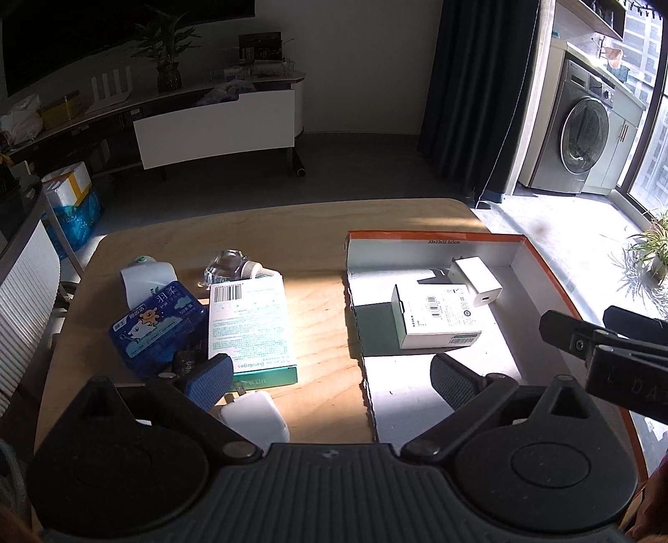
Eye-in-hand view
Could you check if the point at column 309, row 503 is closer to the camera than 0.9 in? Reply YES or NO.

NO

What's the spatial distance between the point at column 517, row 363 and the point at column 485, row 199?

Around 45.8 in

How far away does the point at column 87, row 205 sit from the point where this was shot?

Around 36.6 in

